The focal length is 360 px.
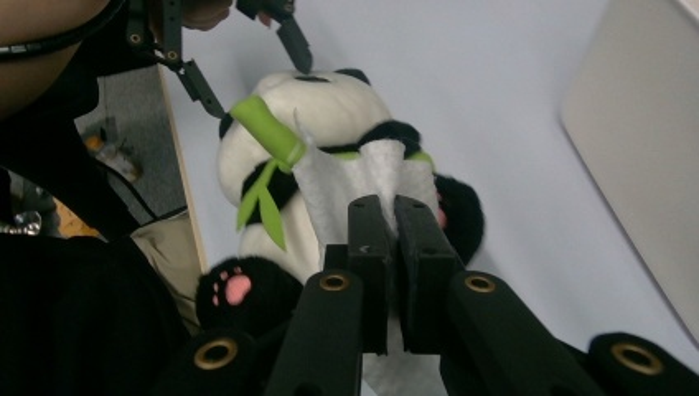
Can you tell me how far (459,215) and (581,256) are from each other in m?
0.165

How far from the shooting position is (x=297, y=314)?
0.061m

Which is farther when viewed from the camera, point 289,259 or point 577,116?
point 577,116

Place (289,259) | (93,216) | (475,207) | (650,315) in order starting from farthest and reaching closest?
(93,216)
(650,315)
(289,259)
(475,207)

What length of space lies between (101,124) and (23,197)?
14.22 inches

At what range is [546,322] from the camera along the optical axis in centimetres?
25.2

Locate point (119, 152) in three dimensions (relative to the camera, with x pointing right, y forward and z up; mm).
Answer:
(-756, 1171, 150)

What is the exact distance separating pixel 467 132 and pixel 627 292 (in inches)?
6.99

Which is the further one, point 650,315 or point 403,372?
point 650,315

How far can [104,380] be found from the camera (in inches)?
12.60

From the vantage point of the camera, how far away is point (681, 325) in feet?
0.784

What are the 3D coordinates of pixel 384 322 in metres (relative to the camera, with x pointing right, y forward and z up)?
(0.008, 0.077, -0.027)

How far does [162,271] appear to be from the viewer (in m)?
0.417

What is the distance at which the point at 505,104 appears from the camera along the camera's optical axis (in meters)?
0.347

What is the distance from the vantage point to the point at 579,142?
0.987 feet

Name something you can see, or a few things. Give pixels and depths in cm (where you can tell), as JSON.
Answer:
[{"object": "plush black-and-white panda toy", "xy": [330, 149]}, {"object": "thin white wipe sheet", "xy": [363, 177], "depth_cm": 12.0}, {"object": "green felt bamboo stalk", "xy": [269, 131], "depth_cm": 19.3}]

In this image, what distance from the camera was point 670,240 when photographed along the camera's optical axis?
22.7cm
